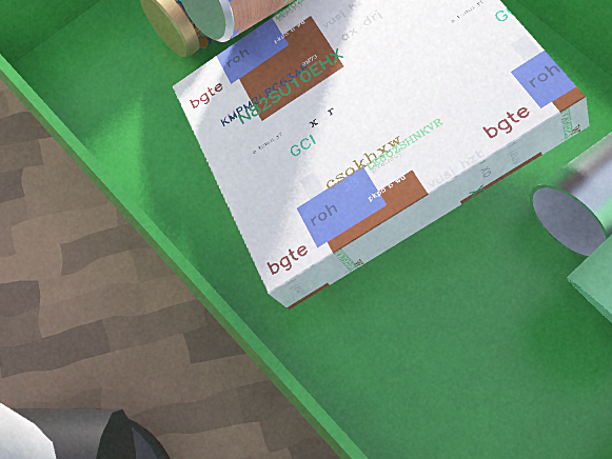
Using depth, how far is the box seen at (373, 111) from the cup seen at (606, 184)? 177 mm
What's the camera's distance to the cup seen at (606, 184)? 552 mm
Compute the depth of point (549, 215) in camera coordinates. 611 mm
